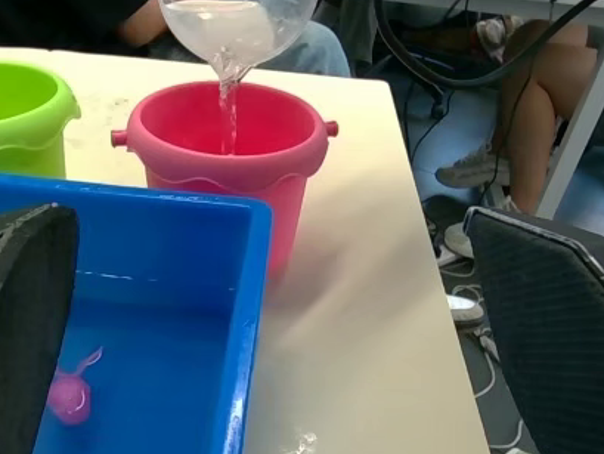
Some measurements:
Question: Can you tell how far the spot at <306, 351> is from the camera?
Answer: About 30.4 centimeters.

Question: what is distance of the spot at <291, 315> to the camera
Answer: Somewhere near 32.6 centimeters.

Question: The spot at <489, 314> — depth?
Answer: 9.6 centimeters or so.

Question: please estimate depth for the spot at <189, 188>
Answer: Depth: 29.1 centimeters.

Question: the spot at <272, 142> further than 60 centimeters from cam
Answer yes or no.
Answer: no

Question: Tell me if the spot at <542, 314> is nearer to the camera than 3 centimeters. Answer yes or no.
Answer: no

